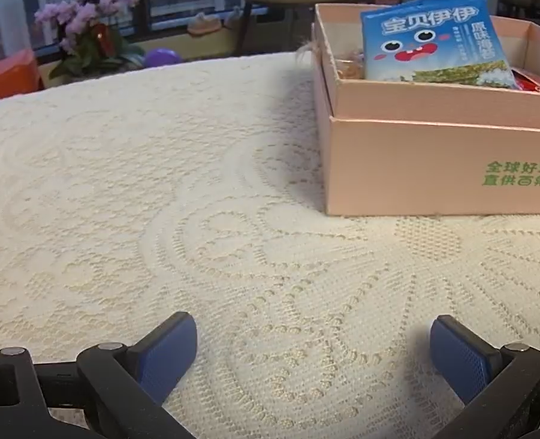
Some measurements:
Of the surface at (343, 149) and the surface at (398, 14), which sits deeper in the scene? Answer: Out of the surface at (343, 149) and the surface at (398, 14), the one further from the camera is the surface at (398, 14).
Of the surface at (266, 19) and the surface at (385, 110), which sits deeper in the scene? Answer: Out of the surface at (266, 19) and the surface at (385, 110), the one further from the camera is the surface at (266, 19).
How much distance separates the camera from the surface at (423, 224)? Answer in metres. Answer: From the lens, the surface at (423, 224) is about 0.205 m away.
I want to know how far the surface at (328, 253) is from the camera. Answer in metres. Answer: The camera depth at the surface at (328, 253) is 0.192 m.
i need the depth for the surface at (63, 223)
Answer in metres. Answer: The camera is separated from the surface at (63, 223) by 0.217 m.
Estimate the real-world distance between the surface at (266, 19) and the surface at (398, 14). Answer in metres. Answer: The segment joining the surface at (266, 19) and the surface at (398, 14) has a length of 1.799 m.
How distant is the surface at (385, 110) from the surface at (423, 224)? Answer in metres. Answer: distance from the surface at (423, 224) to the surface at (385, 110) is roughly 0.060 m
